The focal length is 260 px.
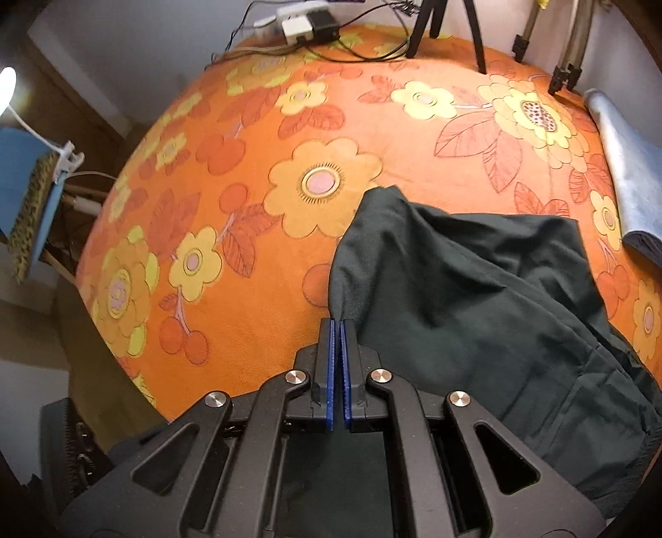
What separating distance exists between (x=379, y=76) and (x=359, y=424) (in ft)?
1.10

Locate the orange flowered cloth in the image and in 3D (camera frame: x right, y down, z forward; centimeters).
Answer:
(248, 206), at (-7.7, -5.2, 22.2)

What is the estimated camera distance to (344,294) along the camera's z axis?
15.4cm

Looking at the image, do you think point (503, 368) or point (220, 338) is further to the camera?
point (220, 338)

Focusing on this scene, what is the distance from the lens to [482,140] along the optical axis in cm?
20.0

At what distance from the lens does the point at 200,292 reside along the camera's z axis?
0.20 metres

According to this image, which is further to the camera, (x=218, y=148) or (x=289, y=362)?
(x=218, y=148)

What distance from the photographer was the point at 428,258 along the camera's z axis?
0.508 ft

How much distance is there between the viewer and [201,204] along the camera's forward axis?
237mm

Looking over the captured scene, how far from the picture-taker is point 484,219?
5.94 inches

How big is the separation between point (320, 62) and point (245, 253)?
0.29 metres

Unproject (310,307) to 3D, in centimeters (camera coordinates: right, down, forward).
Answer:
(-1.6, 3.2, 18.4)

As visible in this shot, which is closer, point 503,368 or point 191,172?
point 503,368

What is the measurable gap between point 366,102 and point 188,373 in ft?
1.05

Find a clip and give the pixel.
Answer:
(68, 163)

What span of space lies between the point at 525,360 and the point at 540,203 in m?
0.14

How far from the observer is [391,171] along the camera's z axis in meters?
0.20

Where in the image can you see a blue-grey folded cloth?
(621, 165)

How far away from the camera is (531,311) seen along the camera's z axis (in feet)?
0.41

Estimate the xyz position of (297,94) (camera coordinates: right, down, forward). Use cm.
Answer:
(-4.3, -20.7, 26.4)
